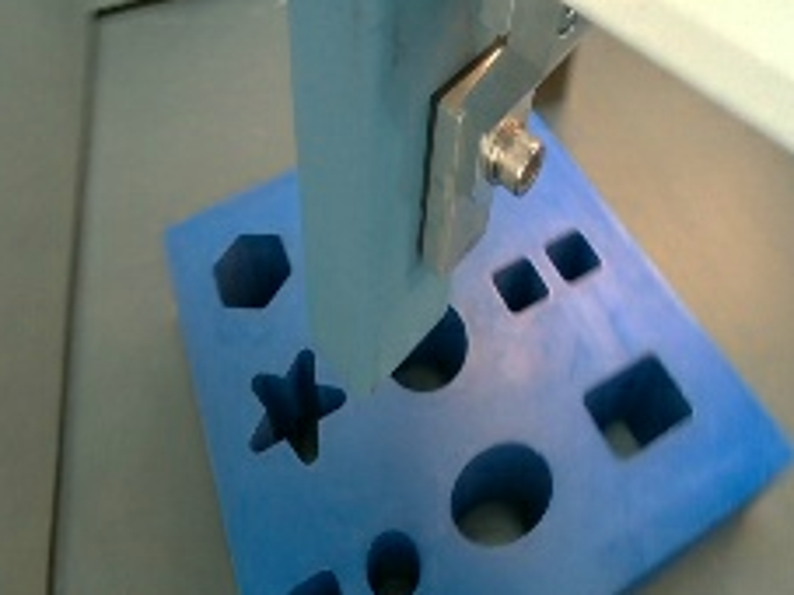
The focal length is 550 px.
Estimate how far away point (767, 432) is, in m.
0.23
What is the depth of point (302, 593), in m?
0.22
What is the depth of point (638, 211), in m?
0.36
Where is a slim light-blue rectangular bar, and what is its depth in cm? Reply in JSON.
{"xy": [383, 120], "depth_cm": 10.8}
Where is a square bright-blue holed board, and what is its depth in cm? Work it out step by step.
Position in the image: (683, 463)
Edge pixels: (219, 489), (734, 374)
Size in pixels = √((734 - 219)² + (489 - 374)²) = 528 px
True size ≈ 23.6 cm
Depth = focal length · true size / size in pixels = 550 · 23.6 / 528 = 24.6 cm
